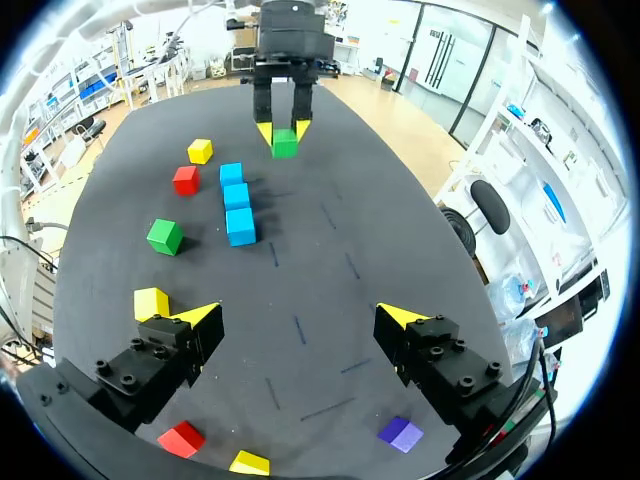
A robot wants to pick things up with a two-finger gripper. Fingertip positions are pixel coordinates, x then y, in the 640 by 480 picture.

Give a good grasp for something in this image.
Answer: [[221, 234], [263, 228]]

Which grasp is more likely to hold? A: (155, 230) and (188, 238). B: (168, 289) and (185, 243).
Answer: A

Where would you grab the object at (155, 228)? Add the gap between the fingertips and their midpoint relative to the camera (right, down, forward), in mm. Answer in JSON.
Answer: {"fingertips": [[159, 263], [179, 220]], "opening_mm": 63, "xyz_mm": [-166, 9, 217]}

